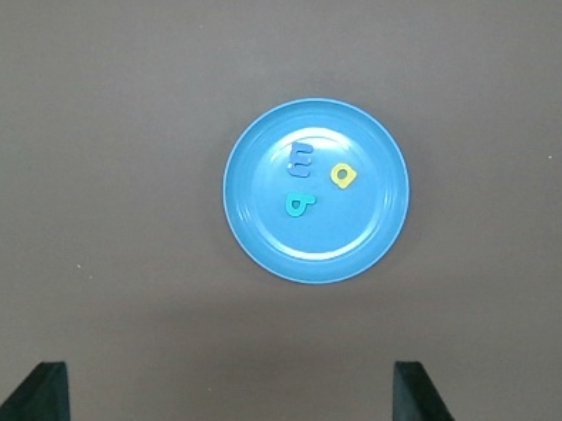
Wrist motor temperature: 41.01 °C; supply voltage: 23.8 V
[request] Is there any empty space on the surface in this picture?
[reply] Yes, much of the surface is empty.
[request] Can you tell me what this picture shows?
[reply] A blue plate holding three small colourful letter shapes sits on a plain grey-brown surface, with two dark gripper fingers at the bottom edge.
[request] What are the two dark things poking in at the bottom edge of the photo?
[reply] They look like the fingers of the gripper holding the camera.
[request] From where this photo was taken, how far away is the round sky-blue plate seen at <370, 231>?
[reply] 60.3 cm
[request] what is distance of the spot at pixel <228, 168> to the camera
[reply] 58.9 cm
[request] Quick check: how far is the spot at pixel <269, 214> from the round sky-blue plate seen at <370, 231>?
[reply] 11.1 cm
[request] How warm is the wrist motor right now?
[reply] The wrist motor is at 41.01 °C.
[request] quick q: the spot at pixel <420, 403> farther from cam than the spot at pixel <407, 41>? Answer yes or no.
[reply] no
